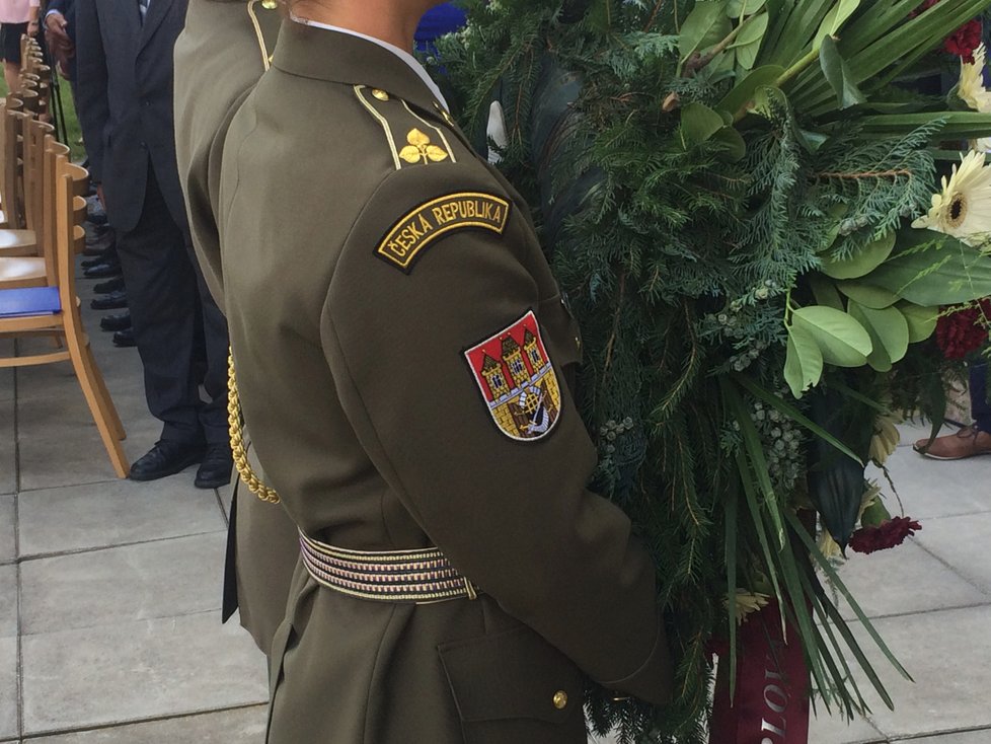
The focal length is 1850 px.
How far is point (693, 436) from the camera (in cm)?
206.6
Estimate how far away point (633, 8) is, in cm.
205.6
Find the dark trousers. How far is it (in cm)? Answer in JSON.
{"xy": [174, 324], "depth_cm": 478.4}
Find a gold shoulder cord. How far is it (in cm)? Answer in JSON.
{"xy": [239, 441], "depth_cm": 226.1}
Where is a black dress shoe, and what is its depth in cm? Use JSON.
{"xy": [166, 460], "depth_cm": 479.3}
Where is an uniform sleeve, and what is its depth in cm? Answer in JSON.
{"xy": [463, 440], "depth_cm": 181.0}
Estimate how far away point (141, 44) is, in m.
4.384
